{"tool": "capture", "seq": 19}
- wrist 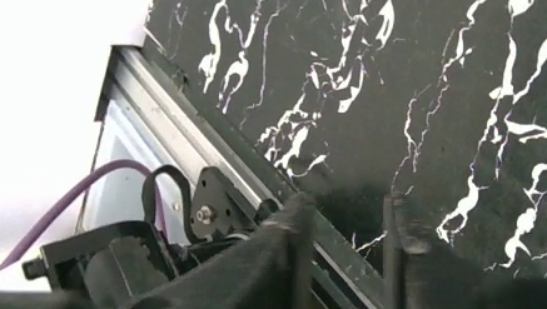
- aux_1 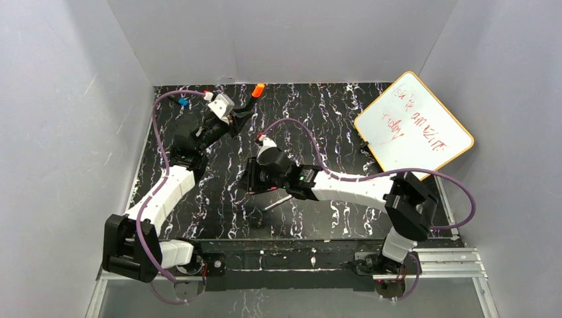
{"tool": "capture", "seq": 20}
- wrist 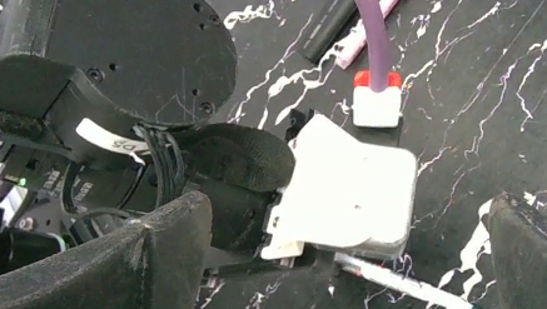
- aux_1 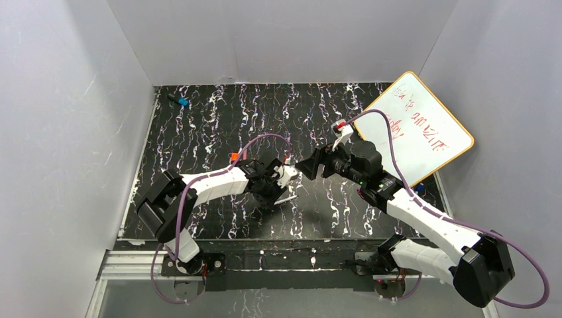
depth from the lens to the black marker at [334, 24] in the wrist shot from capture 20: 43.2 cm.
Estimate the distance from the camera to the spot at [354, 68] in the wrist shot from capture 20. 41.8 cm.
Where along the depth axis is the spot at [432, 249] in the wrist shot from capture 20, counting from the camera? 33.3 cm.
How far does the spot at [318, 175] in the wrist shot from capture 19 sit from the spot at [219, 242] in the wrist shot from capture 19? 9.5 cm.
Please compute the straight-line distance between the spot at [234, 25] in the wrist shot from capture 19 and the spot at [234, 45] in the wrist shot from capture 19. 1.5 cm.
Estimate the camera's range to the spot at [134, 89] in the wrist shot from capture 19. 58.1 cm.
